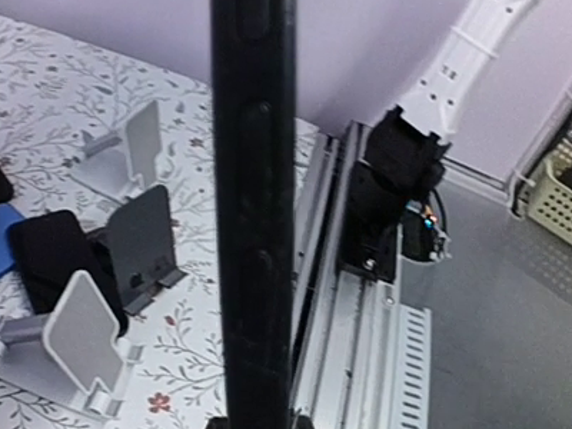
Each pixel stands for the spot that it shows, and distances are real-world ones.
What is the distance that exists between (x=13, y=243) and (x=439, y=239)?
1.605 feet

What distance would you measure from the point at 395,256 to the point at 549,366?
238 millimetres

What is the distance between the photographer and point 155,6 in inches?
27.04

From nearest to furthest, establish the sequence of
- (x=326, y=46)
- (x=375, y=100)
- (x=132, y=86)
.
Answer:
(x=132, y=86) < (x=326, y=46) < (x=375, y=100)

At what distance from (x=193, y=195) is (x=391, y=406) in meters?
0.302

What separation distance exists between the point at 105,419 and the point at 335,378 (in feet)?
0.664

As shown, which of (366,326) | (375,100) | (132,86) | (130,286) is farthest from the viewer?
(375,100)

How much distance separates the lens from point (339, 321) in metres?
0.470

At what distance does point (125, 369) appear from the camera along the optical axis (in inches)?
13.80

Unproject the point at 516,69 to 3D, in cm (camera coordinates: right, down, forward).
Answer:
(34.0, -20.7, 63.9)

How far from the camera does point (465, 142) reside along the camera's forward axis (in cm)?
73.4

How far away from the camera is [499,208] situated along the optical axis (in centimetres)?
71.9

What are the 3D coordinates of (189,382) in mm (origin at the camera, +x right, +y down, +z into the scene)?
(-77, 137, 377)

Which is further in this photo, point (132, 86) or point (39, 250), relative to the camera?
point (132, 86)

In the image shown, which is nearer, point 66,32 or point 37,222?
point 37,222

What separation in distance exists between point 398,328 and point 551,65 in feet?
1.476

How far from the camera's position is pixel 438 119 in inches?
18.04

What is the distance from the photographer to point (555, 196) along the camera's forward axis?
0.682 meters

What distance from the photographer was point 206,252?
480 millimetres

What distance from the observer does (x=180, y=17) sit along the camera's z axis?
0.692 metres

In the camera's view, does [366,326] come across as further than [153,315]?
Yes

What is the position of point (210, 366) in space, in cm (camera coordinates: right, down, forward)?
(-6.2, 12.8, 39.3)

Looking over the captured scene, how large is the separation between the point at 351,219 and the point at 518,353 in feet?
0.846
